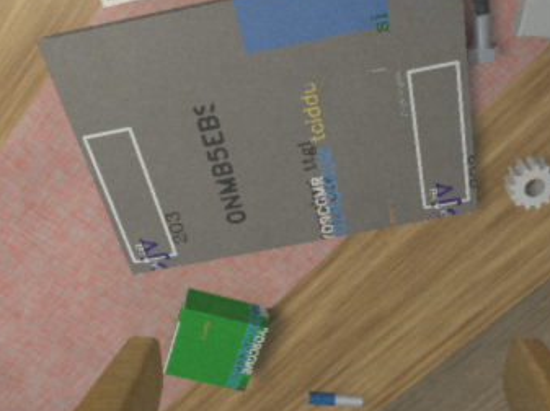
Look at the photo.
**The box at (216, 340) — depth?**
0.465 meters

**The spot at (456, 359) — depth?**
0.933 meters

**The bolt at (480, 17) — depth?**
0.369 meters

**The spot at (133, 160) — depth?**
0.417 meters

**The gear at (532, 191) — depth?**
0.428 meters

